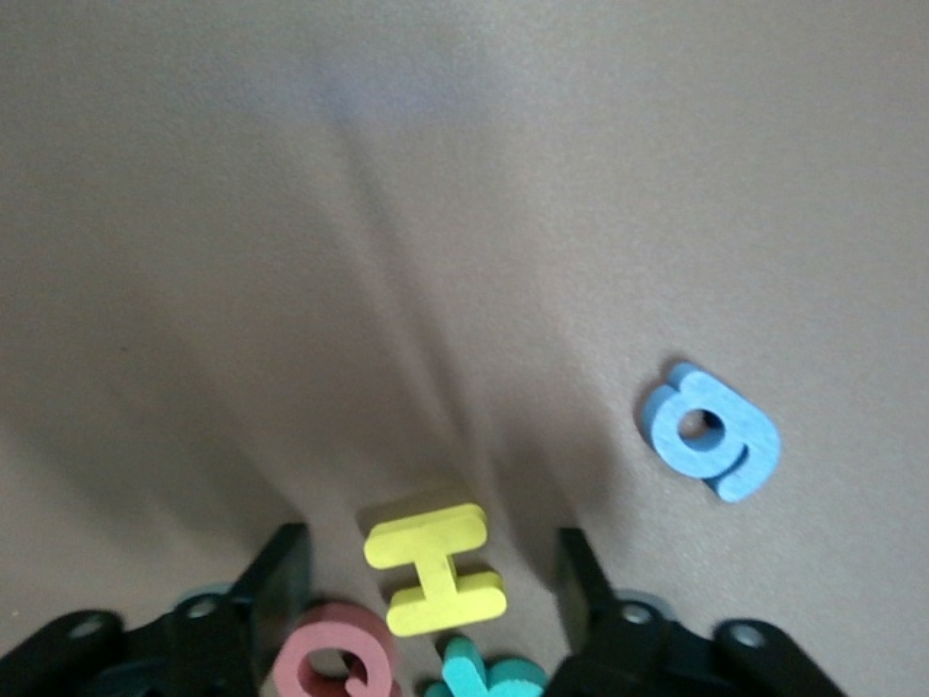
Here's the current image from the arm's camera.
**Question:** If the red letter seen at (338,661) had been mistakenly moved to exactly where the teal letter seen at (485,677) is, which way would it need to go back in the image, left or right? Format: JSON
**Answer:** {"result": "left"}

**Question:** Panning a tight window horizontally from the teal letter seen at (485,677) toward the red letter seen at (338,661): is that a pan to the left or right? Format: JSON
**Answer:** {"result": "left"}

